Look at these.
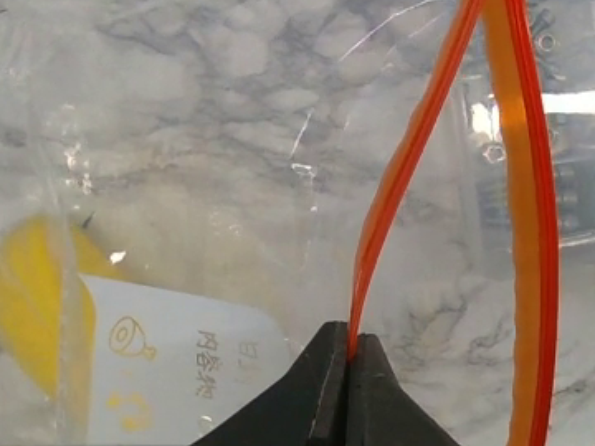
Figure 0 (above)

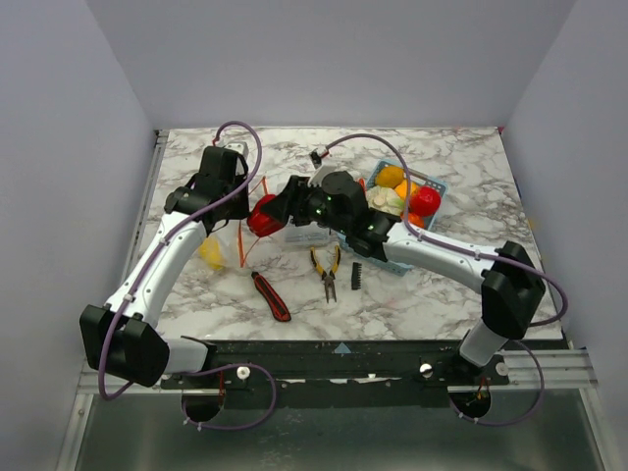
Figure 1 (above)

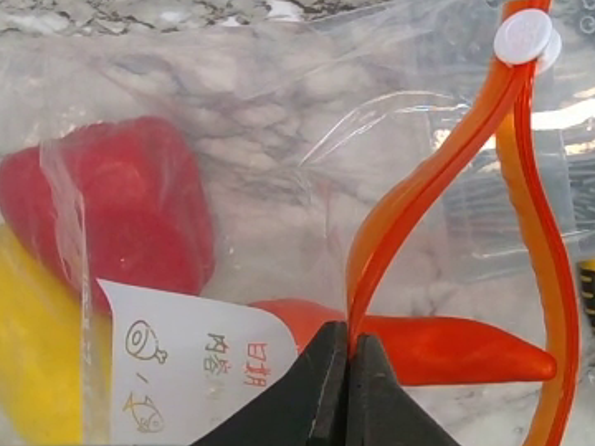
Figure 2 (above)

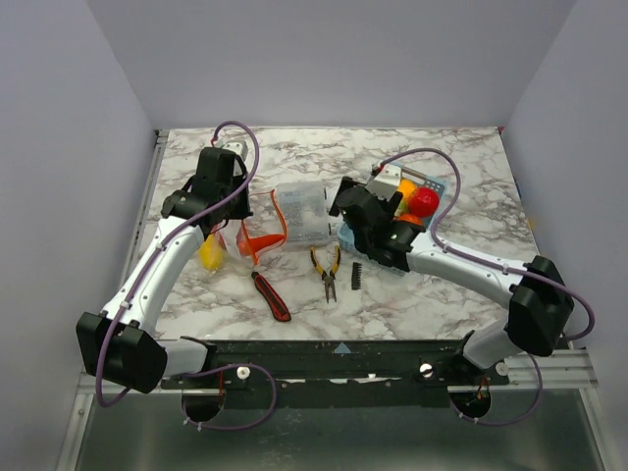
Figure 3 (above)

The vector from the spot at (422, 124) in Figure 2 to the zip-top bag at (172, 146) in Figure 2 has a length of 13.0 cm.
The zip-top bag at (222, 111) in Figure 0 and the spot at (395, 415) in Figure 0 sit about 25.7 cm from each other.
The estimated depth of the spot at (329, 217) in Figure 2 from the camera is 34.1 cm.
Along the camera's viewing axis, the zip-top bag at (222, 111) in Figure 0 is 32.8 cm out.
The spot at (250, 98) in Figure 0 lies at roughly 32.8 cm from the camera.
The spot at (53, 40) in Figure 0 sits 32.8 cm from the camera.
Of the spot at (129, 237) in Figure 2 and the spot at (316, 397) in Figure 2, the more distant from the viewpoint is the spot at (129, 237) in Figure 2.
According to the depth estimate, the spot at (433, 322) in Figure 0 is 33.2 cm from the camera.
